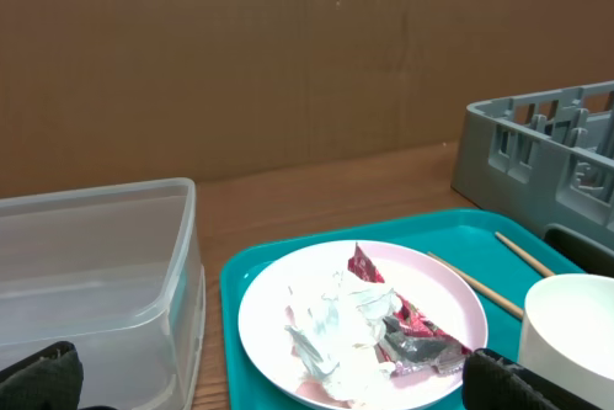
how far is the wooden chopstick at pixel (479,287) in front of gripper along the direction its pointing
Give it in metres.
About 0.213 metres.
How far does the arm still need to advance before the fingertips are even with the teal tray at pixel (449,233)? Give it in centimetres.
About 30.7 centimetres.
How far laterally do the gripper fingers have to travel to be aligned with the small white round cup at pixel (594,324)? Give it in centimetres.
Right by 17.8 centimetres.
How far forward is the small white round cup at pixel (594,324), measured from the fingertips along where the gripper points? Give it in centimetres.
About 10.2 centimetres.
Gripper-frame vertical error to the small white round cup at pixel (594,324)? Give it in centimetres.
Down by 7.4 centimetres.
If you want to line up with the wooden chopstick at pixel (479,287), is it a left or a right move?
Right.
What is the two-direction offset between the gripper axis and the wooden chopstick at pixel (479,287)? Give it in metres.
Right by 0.177 metres / down by 0.128 metres.
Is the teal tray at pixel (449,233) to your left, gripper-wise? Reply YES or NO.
NO.
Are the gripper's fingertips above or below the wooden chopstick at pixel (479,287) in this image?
Below.
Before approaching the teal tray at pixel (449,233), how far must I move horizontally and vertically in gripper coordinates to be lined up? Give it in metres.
Right by 0.188 metres / down by 0.125 metres.
